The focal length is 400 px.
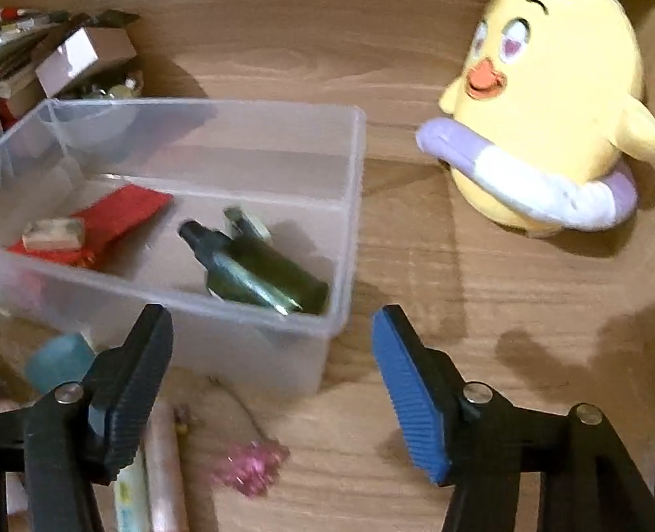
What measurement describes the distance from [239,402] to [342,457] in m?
0.058

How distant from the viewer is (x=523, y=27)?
0.187 meters

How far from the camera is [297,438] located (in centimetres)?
18.3

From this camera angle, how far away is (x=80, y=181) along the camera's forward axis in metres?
0.301

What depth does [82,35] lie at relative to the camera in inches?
9.91

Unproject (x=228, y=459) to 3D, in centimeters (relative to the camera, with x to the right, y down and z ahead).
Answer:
(-4.3, 9.3, 17.3)

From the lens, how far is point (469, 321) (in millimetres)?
230

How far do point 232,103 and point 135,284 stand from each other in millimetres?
152

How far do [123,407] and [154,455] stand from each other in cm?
11.1

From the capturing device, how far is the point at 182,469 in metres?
0.167

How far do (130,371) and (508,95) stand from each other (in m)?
0.229

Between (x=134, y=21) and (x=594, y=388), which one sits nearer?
(x=594, y=388)

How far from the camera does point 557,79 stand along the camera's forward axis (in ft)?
0.594

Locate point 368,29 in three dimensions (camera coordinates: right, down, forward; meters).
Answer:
(0.041, -0.199, 0.302)

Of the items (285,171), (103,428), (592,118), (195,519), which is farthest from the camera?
(285,171)

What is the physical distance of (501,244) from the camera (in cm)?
27.1

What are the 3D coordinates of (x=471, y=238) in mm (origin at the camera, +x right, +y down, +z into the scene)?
(103, -17, 274)

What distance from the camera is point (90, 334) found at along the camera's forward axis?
0.195 m

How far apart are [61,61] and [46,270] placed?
24.0 cm

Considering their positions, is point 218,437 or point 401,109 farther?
point 401,109

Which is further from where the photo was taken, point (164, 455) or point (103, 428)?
point (164, 455)

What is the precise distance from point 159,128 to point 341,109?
0.436 ft

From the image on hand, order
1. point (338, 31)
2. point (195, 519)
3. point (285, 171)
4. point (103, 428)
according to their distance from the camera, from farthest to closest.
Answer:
point (338, 31)
point (285, 171)
point (195, 519)
point (103, 428)
